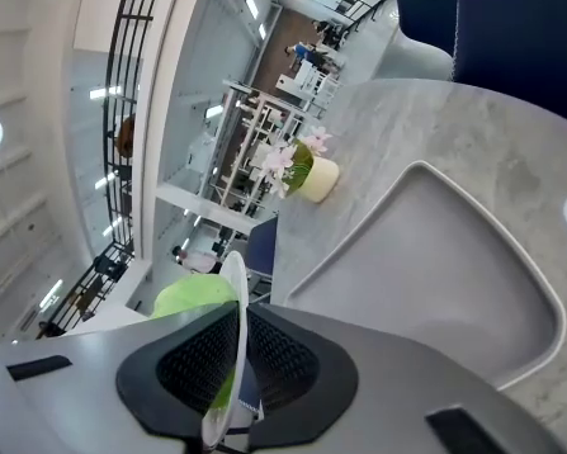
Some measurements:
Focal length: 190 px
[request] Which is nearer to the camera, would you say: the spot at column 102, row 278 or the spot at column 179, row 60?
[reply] the spot at column 179, row 60
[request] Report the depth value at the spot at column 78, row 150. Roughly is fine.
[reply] about 2.9 m
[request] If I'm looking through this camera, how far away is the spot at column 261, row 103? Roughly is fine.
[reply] about 2.2 m
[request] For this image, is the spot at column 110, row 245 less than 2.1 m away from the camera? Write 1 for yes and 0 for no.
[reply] 0
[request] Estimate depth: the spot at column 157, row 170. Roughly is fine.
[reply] about 2.6 m
